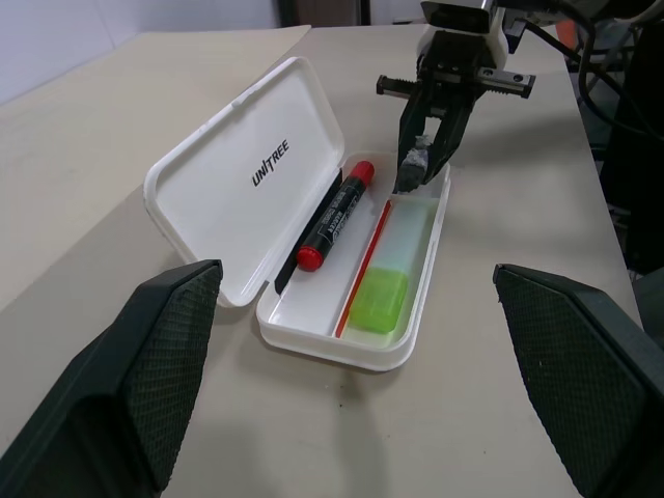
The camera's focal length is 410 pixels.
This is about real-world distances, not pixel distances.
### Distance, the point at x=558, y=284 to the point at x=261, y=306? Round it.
around 17 centimeters

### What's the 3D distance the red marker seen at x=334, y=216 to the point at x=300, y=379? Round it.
around 12 centimeters

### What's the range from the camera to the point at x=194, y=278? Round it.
around 9 centimeters

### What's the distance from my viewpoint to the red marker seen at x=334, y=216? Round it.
around 28 centimeters

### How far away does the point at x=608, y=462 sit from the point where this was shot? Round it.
around 6 centimeters

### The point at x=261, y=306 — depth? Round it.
around 23 centimeters

